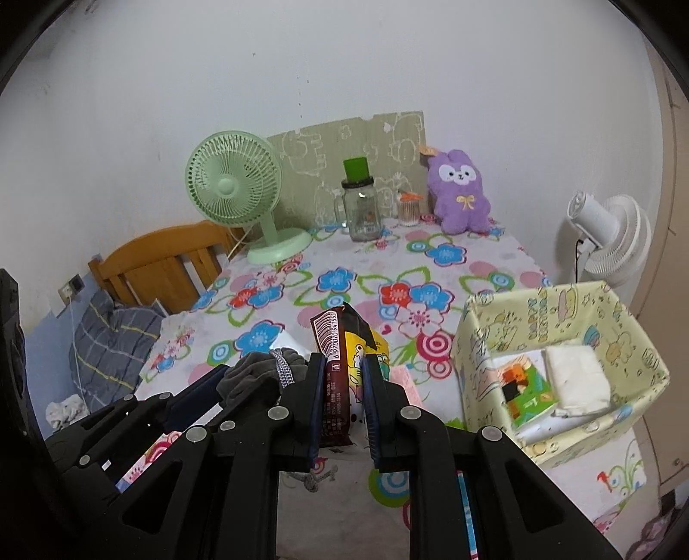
Out of the surface at [407, 70] and the surface at [451, 378], the one further from the camera is the surface at [407, 70].
Relative to the camera, the snack packet at [341, 340] sits at a depth of 4.7 inches.
The distance from the camera to the surface at [209, 179] is 17.5 inches.
As far as I can tell, the surface at [277, 177] is 18.6 inches from the camera.
The difference in camera distance, the surface at [152, 127] minus the surface at [295, 303], is 4.0 inches.
